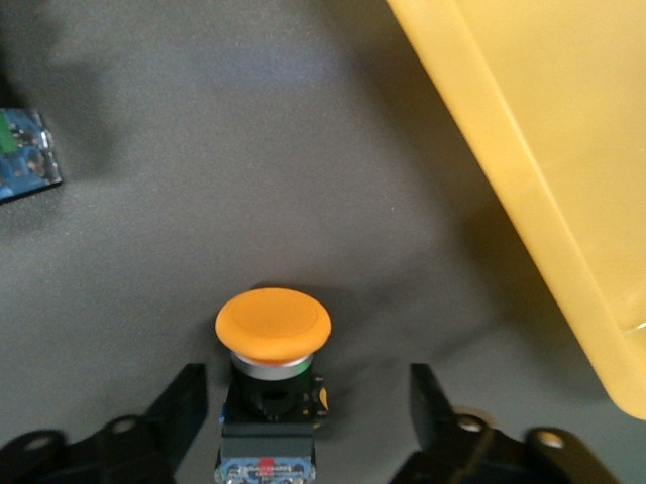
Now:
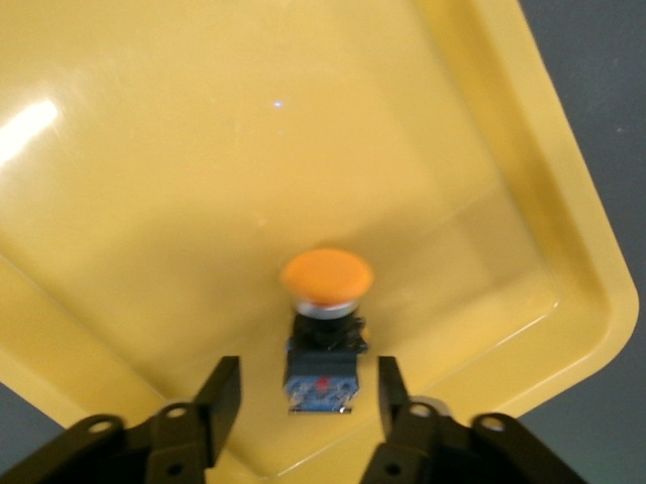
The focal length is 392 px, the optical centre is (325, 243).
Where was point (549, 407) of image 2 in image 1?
out of view
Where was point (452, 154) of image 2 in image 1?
out of view
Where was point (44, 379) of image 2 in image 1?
[479, 58]
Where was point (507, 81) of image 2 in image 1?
out of view
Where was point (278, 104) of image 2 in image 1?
out of view
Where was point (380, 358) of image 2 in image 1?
on the gripper
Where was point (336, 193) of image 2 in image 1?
out of view
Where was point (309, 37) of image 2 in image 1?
out of view
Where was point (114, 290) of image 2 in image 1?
out of view
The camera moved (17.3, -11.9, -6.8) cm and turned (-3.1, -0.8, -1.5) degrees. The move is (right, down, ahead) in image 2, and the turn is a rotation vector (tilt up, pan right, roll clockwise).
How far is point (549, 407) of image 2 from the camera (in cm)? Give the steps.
Same point in image 1: out of view, so can't triangulate
Estimated depth ≈ 25.0 cm
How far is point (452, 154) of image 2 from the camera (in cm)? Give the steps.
Same point in image 1: out of view, so can't triangulate
Estimated depth ≈ 18.5 cm
